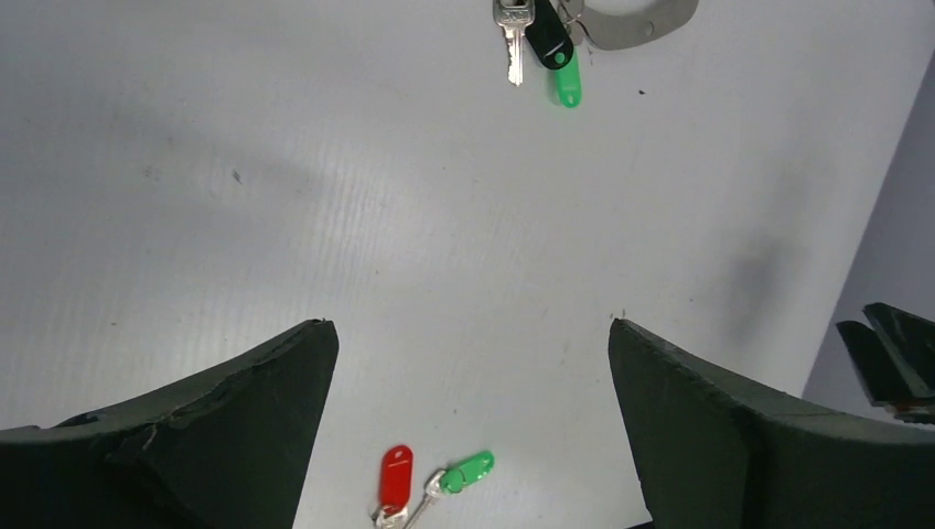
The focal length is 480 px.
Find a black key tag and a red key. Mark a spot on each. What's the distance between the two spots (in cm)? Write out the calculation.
Black key tag: pixel (547, 35), depth ~ 29.8 cm
Red key: pixel (397, 460), depth ~ 32.3 cm
Offset in the image plane ~ 29.2 cm
Depth offset = 32.3 - 29.8 = 2.5 cm
Distance = sqrt(offset in the image plane**2 + depth offset**2) = sqrt(29.2**2 + 2.5**2) = 29.3 cm
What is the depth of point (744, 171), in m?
0.515
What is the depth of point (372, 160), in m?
0.265
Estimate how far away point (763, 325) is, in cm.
65.3
